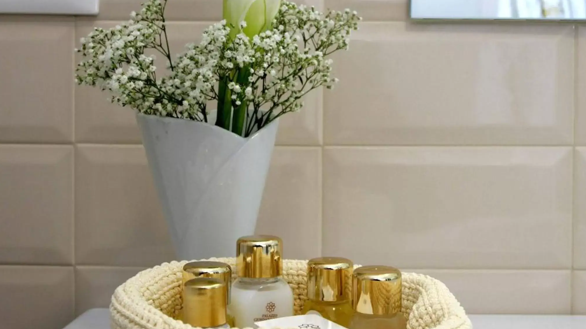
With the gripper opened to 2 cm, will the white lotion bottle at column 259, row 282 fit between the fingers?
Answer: no
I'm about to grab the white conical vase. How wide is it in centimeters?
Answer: 9.5 cm
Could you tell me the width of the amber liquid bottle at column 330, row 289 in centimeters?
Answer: 2.4 cm
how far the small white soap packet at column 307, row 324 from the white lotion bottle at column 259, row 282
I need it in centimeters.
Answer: 4.5 cm
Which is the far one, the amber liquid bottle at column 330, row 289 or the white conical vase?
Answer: the white conical vase
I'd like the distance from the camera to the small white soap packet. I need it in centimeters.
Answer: 51.0 cm
